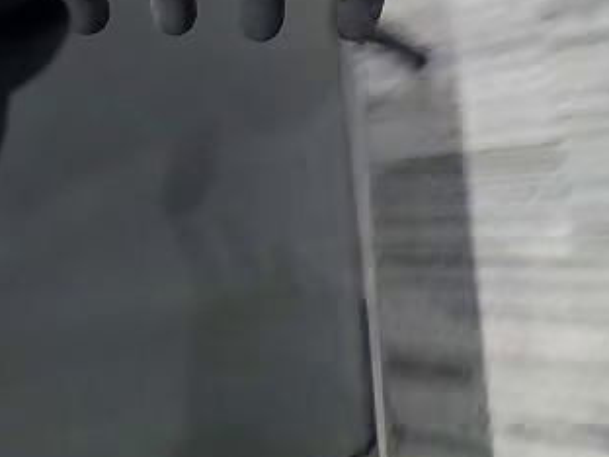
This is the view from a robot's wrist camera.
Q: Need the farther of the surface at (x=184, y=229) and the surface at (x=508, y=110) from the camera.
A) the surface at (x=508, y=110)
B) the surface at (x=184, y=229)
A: A
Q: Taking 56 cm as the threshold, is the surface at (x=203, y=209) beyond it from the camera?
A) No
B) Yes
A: A
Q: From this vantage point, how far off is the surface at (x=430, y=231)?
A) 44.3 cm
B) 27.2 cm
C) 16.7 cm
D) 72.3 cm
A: D
